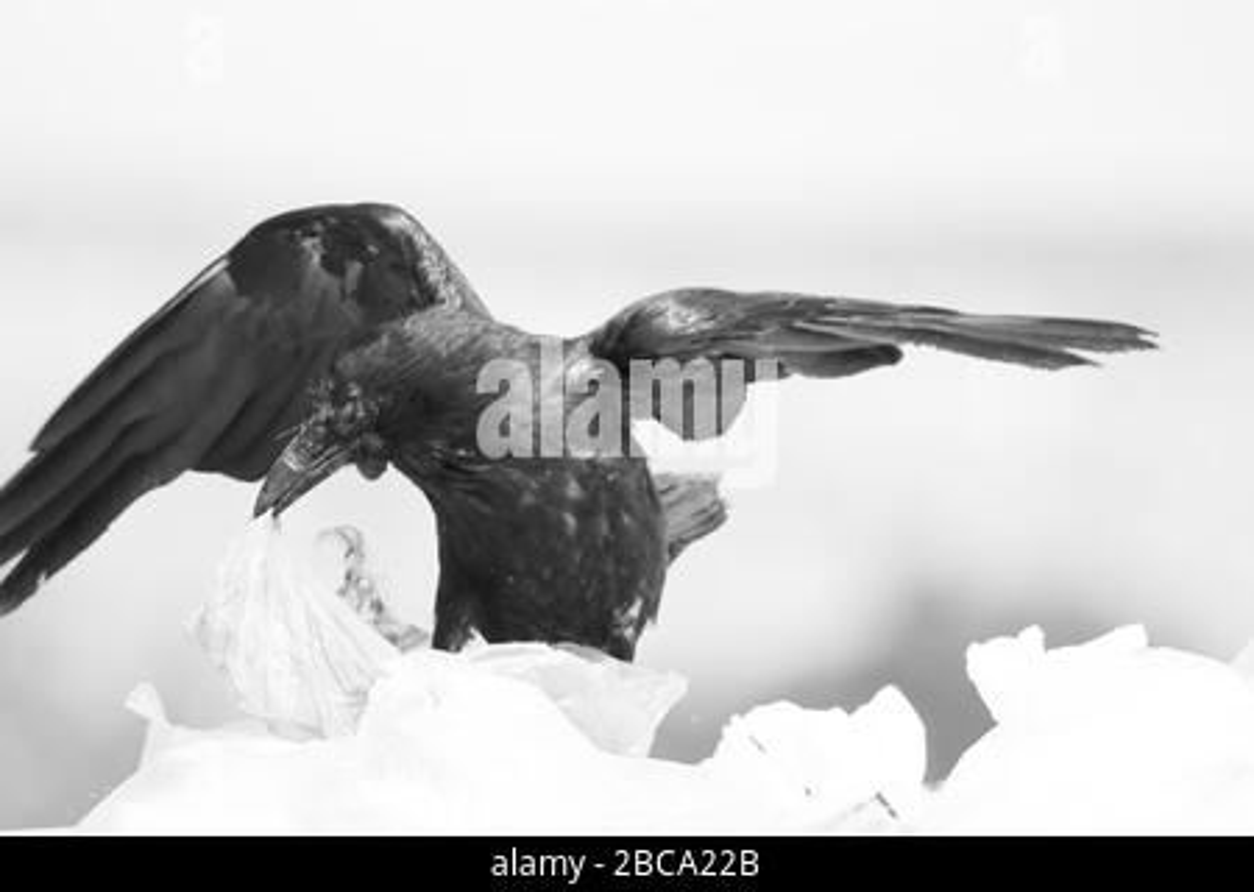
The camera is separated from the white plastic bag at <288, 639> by six feet.
